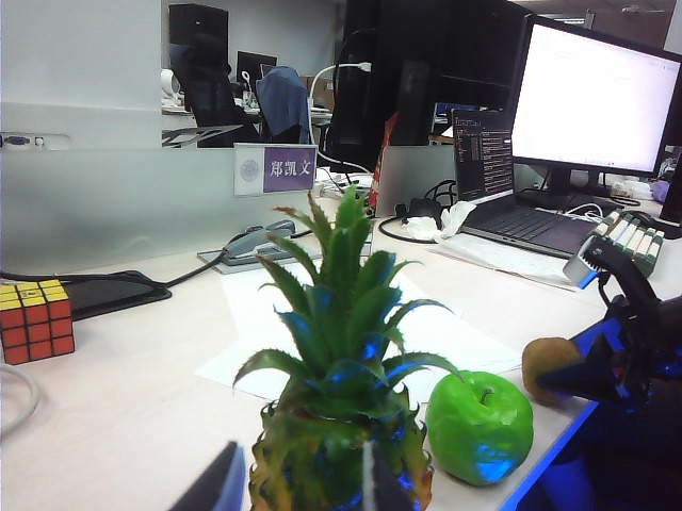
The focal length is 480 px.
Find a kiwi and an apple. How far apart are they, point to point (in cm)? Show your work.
Kiwi: pixel (549, 366), depth ≈ 44.9 cm
Apple: pixel (480, 425), depth ≈ 33.5 cm
Offset across the image ≈ 9.5 cm
Depth offset = 44.9 - 33.5 = 11.4 cm
Distance = √(offset across the image² + depth offset²) = √(9.5² + 11.4²) = 14.8 cm
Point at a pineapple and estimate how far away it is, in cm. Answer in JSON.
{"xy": [341, 425], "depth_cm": 22.6}
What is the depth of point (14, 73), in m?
0.672
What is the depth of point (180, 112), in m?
2.359
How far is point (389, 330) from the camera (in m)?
0.211
